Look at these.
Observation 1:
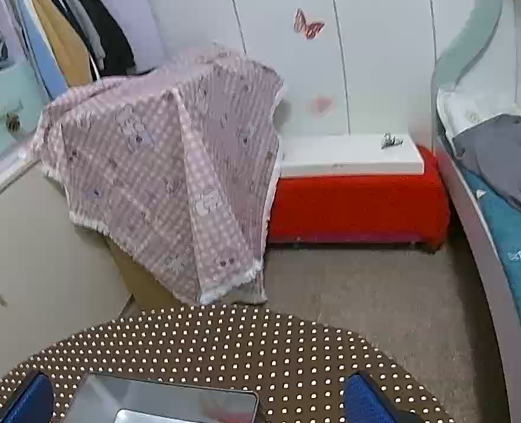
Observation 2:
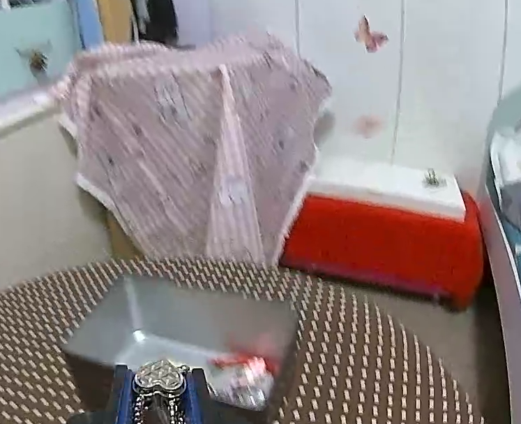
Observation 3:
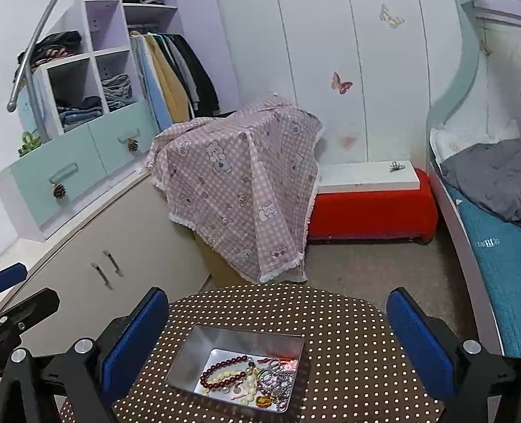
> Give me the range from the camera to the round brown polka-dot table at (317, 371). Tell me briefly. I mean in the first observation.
Close to 296 millimeters.
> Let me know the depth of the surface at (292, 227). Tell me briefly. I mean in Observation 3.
Approximately 1166 millimeters.
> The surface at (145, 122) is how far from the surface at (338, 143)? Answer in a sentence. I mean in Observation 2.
They're about 879 millimeters apart.
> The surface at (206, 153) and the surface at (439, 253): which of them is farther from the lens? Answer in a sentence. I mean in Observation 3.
The surface at (439, 253), it's more distant.
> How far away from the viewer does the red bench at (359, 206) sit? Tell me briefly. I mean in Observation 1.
Maybe 1351 millimeters.
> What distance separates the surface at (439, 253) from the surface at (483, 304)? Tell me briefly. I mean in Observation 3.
About 732 millimeters.
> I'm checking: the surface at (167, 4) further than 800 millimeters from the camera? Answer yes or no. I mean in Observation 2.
Yes
